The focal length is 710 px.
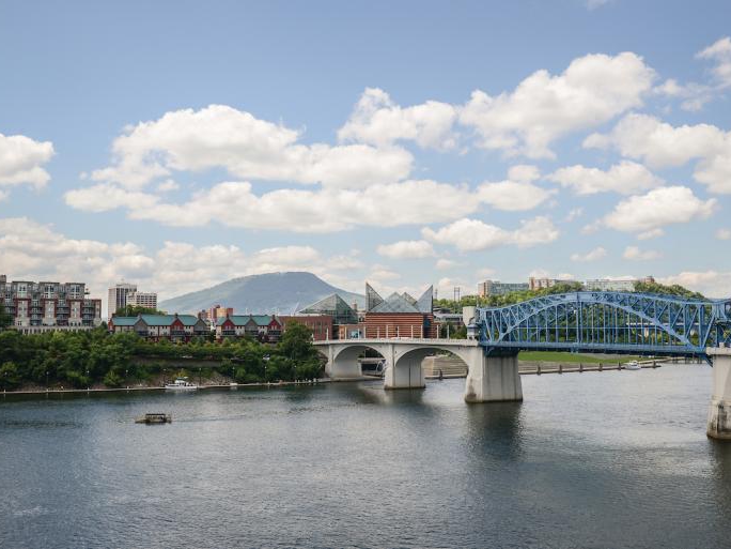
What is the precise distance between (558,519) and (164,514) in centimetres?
3049

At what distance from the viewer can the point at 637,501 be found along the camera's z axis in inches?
2269

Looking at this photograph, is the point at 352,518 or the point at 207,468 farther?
the point at 207,468

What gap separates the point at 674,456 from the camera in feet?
238

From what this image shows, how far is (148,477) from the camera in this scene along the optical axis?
6789 cm

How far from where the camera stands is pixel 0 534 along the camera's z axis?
5196 cm

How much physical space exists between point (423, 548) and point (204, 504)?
66.7 ft

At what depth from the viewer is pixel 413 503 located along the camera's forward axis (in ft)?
192

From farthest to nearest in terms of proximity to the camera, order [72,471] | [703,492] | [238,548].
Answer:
1. [72,471]
2. [703,492]
3. [238,548]

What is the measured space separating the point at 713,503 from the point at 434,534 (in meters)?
23.5

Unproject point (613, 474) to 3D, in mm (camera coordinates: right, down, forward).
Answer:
(23325, 18756, 66522)

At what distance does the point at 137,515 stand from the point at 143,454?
75.0 feet

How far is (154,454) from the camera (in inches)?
3079

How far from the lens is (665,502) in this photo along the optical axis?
57030mm

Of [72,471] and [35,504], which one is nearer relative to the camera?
[35,504]

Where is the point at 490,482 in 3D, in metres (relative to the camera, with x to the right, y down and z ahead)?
(11.40, 18.97, 65.12)

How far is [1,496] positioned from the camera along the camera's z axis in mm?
61734

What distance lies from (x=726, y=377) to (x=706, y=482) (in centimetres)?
1983

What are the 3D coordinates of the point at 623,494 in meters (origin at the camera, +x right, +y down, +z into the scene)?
(21.71, 18.51, 59.59)

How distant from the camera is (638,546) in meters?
47.8

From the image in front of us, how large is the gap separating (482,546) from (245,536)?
16.7 meters

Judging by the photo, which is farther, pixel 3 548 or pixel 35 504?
pixel 35 504

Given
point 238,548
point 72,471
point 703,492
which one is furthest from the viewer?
point 72,471
